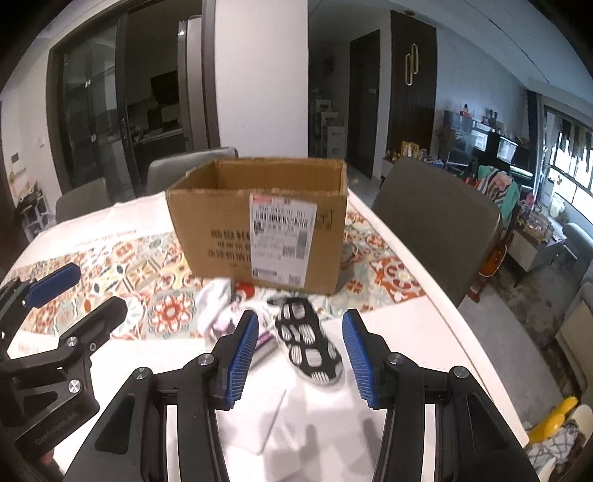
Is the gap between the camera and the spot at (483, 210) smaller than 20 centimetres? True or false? false
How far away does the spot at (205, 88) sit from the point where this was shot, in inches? around 41.4 inches
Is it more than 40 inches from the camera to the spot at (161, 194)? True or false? false
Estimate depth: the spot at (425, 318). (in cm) around 27.4 centimetres
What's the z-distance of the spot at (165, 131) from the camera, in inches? around 105.0 inches
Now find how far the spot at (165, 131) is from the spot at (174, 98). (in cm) around 55.8 centimetres
